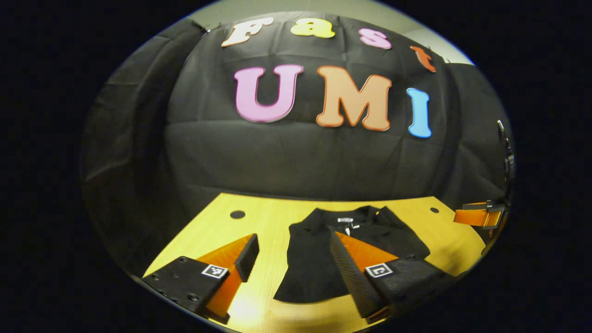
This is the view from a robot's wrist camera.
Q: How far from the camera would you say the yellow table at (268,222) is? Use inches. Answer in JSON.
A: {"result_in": 16.3}
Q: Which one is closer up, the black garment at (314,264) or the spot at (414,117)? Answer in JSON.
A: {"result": "black garment at (314,264)"}
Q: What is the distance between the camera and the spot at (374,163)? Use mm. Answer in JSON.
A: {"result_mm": 572}
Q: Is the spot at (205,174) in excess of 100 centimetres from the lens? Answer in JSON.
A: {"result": false}
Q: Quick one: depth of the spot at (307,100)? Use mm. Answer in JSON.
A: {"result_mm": 506}
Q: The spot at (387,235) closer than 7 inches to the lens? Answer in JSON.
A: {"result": false}
